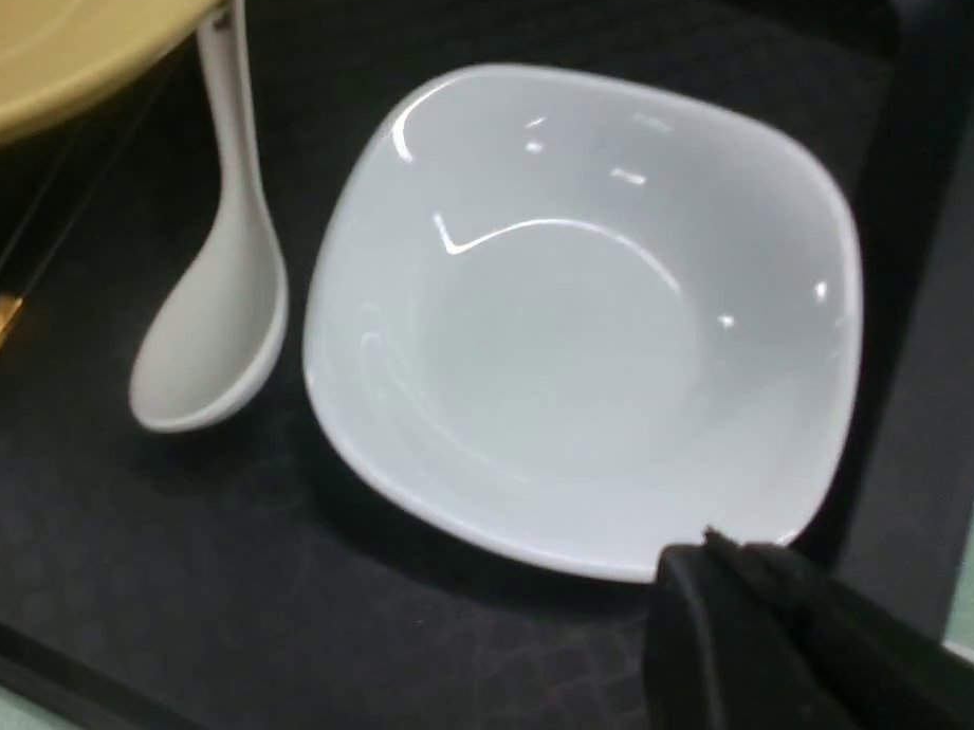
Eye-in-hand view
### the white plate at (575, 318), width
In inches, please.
About 5.1 in.

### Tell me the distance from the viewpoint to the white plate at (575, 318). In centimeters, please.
About 26.2 cm.

